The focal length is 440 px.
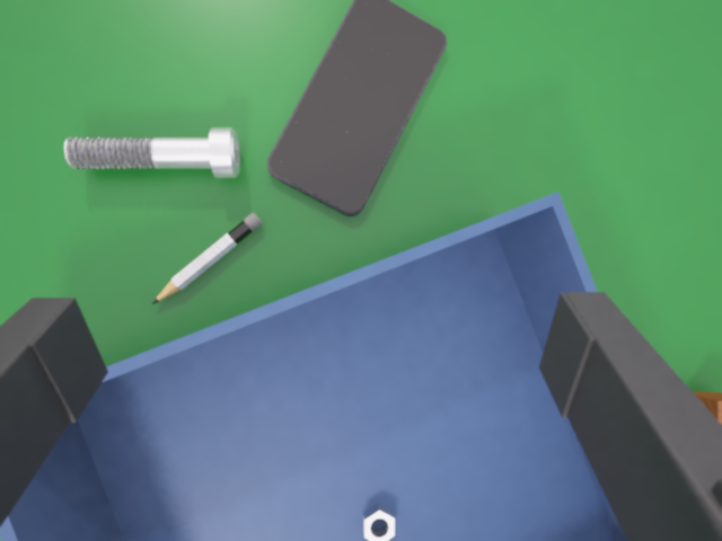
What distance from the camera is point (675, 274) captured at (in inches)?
13.32

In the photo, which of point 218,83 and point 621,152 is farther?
point 621,152

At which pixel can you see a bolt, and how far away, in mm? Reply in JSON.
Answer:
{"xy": [158, 152], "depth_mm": 274}

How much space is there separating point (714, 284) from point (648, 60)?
7.13 inches

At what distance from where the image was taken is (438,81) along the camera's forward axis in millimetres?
324

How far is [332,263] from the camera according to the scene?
12.13 inches

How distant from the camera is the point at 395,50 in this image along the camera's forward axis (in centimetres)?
31.2

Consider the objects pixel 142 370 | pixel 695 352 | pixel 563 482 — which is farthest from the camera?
pixel 695 352

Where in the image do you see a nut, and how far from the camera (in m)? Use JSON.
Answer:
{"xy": [381, 532], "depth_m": 0.295}

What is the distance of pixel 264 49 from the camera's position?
1.017ft

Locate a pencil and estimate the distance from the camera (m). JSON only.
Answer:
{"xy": [210, 256], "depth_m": 0.290}

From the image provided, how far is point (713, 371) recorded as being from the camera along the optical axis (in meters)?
0.34

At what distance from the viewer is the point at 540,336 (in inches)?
12.32

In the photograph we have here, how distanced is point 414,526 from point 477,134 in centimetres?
28.0

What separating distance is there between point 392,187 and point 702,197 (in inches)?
9.62

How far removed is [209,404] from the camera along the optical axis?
0.29 m

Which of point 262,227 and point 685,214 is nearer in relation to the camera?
point 262,227

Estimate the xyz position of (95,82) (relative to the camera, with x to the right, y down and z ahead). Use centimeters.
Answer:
(-17.7, -12.5, 29.5)

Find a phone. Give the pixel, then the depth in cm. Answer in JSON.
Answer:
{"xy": [357, 105], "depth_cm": 30.7}

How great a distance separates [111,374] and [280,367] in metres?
0.11

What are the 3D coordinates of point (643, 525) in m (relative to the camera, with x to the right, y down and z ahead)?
(0.045, 0.041, 0.071)

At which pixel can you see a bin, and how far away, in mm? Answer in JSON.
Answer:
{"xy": [345, 411], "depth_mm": 301}
